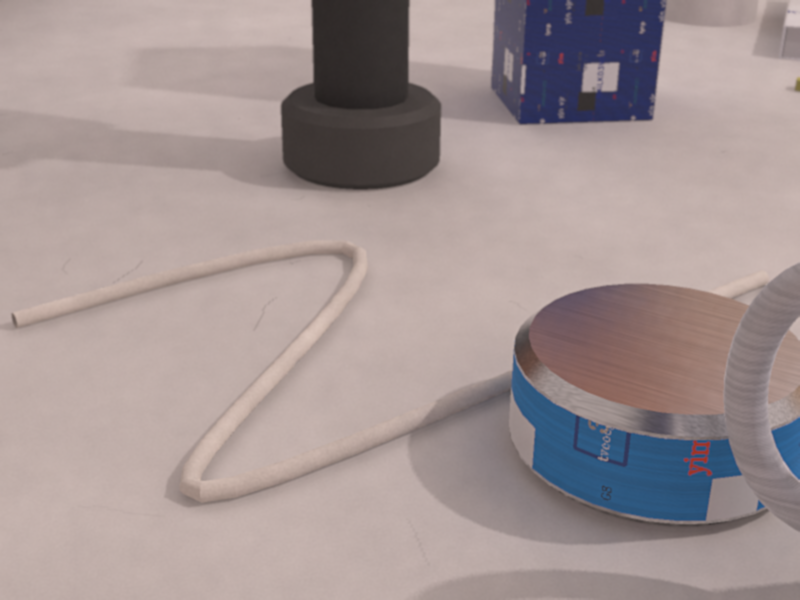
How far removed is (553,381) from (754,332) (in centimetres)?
6.4

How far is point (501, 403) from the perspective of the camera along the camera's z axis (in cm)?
34.8

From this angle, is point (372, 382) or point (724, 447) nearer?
point (724, 447)

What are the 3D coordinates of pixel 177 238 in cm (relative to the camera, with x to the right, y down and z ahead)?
(-9.4, -2.6, 46.4)

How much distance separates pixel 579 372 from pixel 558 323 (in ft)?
0.093

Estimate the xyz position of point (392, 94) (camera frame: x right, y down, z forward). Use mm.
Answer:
(-4, -96, 516)

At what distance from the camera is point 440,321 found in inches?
15.67

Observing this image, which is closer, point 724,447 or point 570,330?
point 724,447

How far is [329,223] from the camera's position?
0.480 metres

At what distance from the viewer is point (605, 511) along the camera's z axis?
29.3 centimetres

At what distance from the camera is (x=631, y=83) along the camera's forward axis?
1.995ft

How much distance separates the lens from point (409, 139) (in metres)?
0.511

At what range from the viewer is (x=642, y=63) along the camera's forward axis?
60.4cm

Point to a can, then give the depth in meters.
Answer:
[642,403], 0.282 meters

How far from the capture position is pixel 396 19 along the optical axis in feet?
1.649

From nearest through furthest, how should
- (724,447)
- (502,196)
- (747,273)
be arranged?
(724,447) → (747,273) → (502,196)

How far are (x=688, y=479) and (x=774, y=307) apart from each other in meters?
0.062

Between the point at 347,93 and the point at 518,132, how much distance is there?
0.125 m
